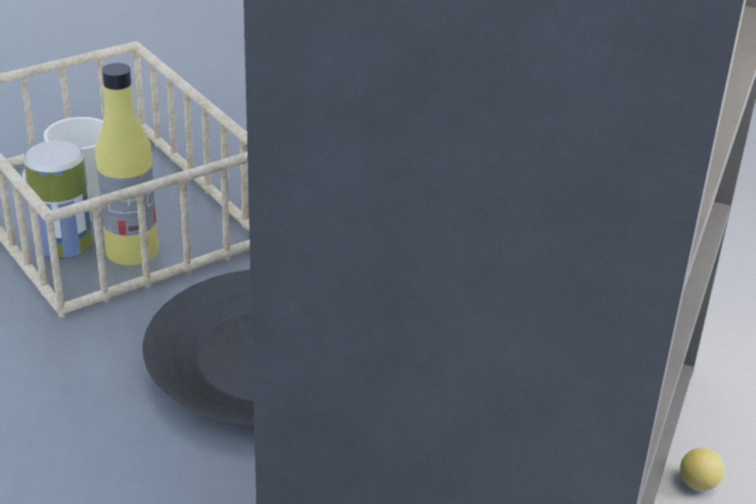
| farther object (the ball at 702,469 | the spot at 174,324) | the spot at 174,324 |
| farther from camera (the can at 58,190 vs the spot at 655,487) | the can at 58,190 |
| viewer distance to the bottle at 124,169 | 1.37 metres |
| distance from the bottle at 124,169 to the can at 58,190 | 0.08 metres |
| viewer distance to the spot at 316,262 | 0.83 metres |
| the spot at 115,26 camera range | 1.96 metres |
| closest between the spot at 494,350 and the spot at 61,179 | the spot at 494,350 |
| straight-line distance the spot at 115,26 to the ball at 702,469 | 1.20 metres |
